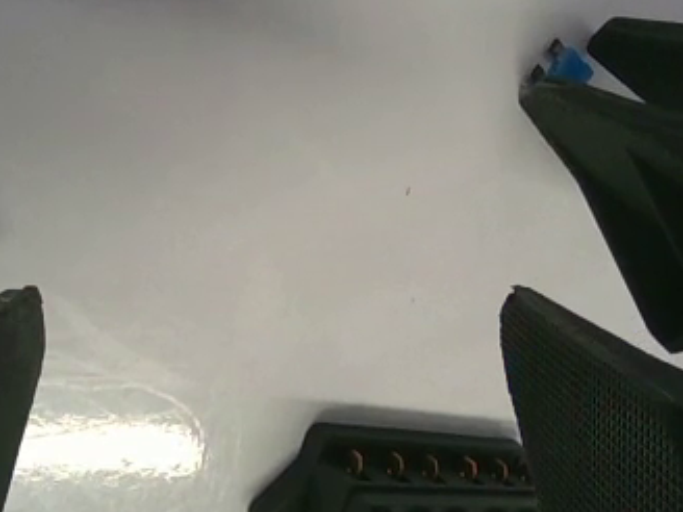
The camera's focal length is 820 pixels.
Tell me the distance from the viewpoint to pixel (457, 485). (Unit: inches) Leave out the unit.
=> 9.5
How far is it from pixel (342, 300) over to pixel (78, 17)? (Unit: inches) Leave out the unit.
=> 4.1
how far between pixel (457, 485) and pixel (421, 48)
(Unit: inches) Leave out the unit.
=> 4.9
